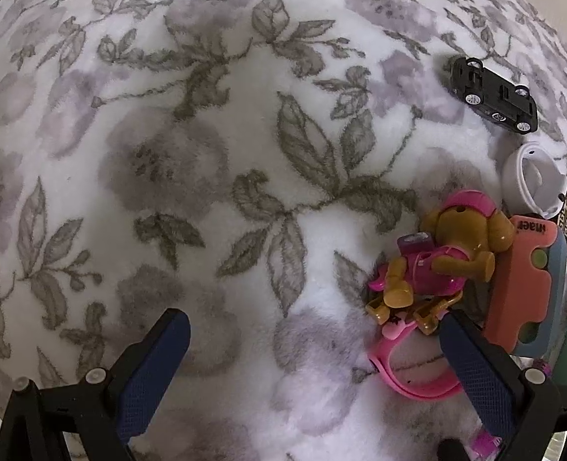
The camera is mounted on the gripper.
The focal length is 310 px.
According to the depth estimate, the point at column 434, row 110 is 6.3 inches from the camera.
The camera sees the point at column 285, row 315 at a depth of 5.3 inches.
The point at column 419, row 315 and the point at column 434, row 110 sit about 4.9 inches from each other.
